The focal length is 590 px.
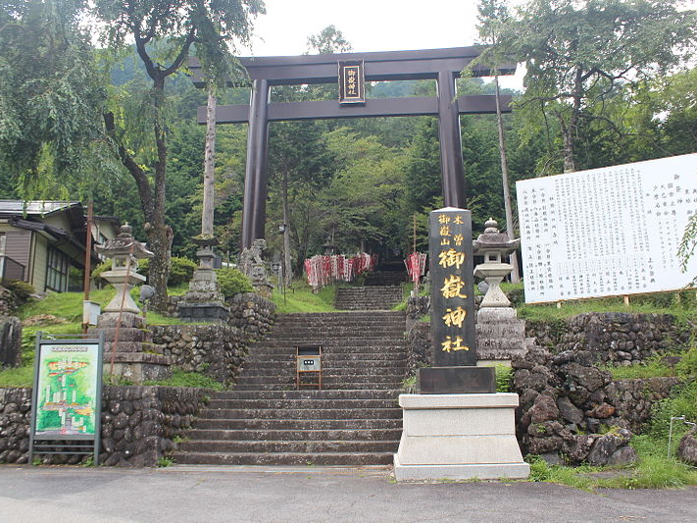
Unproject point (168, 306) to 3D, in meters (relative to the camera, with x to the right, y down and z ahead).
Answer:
(-4.31, 1.08, 14.07)

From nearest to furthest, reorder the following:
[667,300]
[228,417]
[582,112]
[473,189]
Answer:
[228,417] → [667,300] → [582,112] → [473,189]

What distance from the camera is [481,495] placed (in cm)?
589

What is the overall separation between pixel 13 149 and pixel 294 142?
56.0ft

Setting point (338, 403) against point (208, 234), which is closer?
point (338, 403)

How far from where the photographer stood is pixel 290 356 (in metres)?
13.5

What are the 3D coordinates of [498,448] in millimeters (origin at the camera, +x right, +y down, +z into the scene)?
(1778, 2219, 6941)

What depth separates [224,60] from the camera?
570 inches

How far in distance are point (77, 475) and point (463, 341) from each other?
5.23 metres

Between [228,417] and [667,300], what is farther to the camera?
[667,300]

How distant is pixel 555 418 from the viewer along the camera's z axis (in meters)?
7.47

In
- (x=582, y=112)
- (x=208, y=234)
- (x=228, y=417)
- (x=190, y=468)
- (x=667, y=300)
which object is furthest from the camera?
(x=582, y=112)

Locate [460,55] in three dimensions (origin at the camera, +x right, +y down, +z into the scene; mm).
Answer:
(3654, -6731, 19154)

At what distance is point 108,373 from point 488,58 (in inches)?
559

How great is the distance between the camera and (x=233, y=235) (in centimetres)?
2934

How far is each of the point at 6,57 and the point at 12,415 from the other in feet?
22.0

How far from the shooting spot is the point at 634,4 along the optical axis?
16.3 meters

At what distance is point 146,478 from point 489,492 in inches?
166

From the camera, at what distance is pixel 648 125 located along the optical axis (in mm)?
18616

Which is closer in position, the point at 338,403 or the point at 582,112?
the point at 338,403

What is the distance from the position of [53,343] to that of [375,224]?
23.6m

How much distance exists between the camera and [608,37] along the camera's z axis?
16.2 m

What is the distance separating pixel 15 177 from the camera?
1183 centimetres
